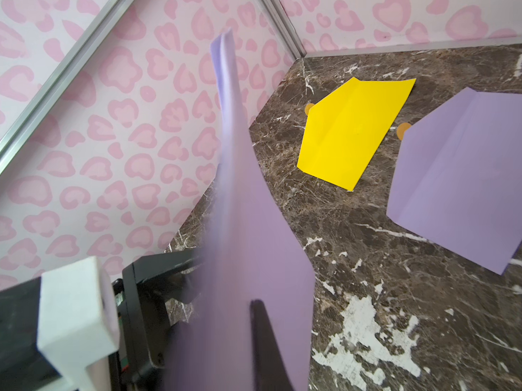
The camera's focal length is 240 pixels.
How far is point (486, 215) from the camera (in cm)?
27.9
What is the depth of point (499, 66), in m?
0.348
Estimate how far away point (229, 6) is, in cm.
59.9
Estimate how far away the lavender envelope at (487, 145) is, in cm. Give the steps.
Physical span ≈ 21.7 cm
Endpoints: (431, 240), (518, 94)
Apparent span = √((518 - 431)² + (240 - 94)²) = 170 px
Distance = focal length · physical span / apparent span = 240 · 21.7 / 170 = 30.6 cm
